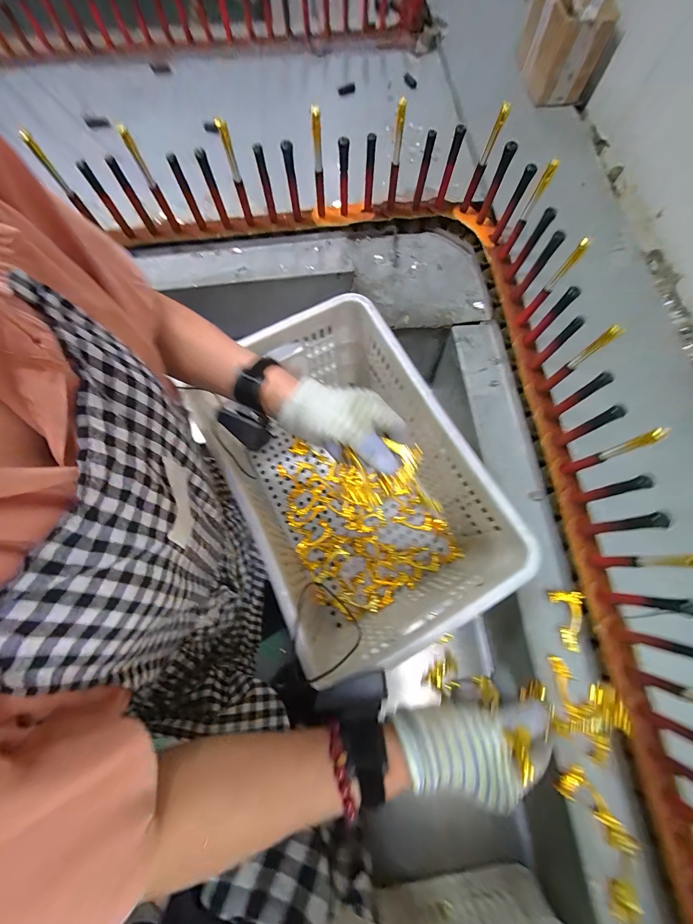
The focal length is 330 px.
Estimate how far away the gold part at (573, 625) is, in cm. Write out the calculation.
Edges: (572, 590), (571, 652)
True size: about 9.7 cm
Size in the image = sqrt((572 - 571)^2 + (652 - 590)^2) = 62 px
Distance = focal length * true size / size in the image = 330 * 9.7 / 62 = 51.6 cm
